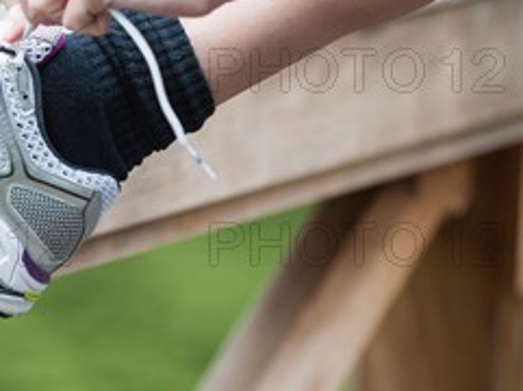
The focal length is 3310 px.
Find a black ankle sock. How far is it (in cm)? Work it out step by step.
Location: (120, 94)
Edges: (46, 133), (194, 55)
Size in pixels = √((194 - 46)² + (133 - 55)²) = 167 px
Physical size ≈ 9.5 cm
Depth = focal length × physical size / size in pixels = 3310 × 9.5 / 167 = 188.3 cm
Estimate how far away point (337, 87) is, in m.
2.194
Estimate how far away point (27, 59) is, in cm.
188.0
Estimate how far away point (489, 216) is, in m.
2.439
